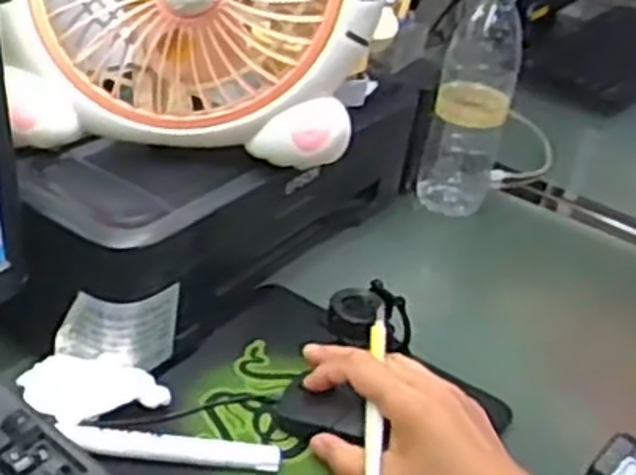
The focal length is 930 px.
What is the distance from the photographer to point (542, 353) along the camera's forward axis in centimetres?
87.1

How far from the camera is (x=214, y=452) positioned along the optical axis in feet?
1.876

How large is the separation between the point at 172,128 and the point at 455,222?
1.338 ft

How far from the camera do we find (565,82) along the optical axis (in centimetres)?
135.7

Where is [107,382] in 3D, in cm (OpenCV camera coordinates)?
(-13.5, 9.3, 59.2)

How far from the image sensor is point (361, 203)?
86.2 centimetres

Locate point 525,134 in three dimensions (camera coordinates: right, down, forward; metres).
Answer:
(0.247, -0.125, 1.150)

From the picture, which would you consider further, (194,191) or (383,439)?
(194,191)

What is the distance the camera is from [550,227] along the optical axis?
0.957m

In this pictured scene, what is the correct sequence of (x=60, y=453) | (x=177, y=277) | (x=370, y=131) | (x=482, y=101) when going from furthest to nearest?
(x=482, y=101), (x=370, y=131), (x=177, y=277), (x=60, y=453)

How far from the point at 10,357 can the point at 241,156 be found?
0.688 feet

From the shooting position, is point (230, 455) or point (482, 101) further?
point (482, 101)

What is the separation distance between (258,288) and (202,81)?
8.52 inches

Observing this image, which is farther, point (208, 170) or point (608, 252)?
point (608, 252)

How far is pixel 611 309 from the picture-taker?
2.824 feet

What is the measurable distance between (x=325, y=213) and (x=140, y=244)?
0.318 metres

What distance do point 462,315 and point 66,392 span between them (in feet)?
1.510

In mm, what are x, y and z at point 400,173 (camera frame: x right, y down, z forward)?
(78, -62, 903)

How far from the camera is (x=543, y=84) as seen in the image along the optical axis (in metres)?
1.404

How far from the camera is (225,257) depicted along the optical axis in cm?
67.5

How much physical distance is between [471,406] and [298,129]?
0.213 metres

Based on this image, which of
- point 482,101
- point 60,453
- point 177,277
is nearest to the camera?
point 60,453

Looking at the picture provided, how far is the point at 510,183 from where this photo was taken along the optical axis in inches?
41.73
